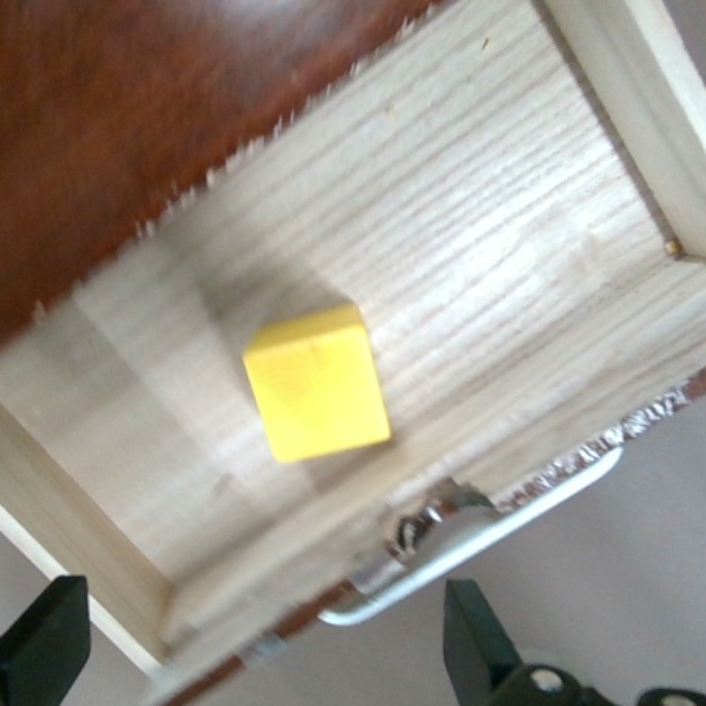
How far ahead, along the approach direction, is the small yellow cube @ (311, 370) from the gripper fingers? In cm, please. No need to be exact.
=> 8 centimeters
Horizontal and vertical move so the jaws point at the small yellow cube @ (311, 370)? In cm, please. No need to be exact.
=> Right 1 centimeter and up 6 centimeters
